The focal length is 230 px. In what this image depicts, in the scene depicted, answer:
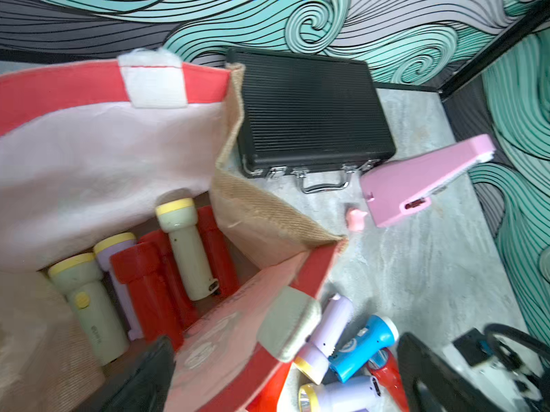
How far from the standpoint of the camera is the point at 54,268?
0.875 ft

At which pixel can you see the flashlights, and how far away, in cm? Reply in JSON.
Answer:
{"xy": [187, 249], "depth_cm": 29.6}

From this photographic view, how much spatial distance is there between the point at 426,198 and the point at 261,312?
15.68 inches

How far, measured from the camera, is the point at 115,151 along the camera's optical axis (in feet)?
0.705

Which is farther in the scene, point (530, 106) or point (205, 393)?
point (530, 106)

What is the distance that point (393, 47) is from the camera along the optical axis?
519mm

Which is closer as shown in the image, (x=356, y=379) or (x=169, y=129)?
(x=169, y=129)

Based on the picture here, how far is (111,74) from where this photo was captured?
156 mm

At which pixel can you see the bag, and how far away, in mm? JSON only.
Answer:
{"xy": [65, 89], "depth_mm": 151}

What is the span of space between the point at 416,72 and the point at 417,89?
0.162 ft

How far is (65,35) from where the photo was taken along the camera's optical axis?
386 mm

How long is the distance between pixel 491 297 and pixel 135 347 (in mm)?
685

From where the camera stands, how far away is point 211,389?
0.497ft

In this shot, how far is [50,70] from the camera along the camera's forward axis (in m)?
0.138

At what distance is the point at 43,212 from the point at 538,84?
2.885ft

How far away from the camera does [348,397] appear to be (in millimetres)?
330

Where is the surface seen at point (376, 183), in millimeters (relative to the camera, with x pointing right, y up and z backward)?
(197, 40, -439)

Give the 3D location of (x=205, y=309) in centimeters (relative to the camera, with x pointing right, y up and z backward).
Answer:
(-9.2, -13.0, -31.2)

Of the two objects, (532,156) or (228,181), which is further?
(532,156)
